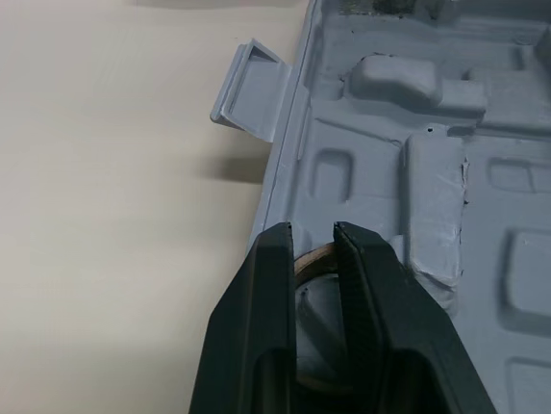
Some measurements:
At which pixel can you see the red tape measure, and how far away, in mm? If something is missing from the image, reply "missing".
missing
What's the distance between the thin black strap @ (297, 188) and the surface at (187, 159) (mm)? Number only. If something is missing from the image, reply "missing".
missing
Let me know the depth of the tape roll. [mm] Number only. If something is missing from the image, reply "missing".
101
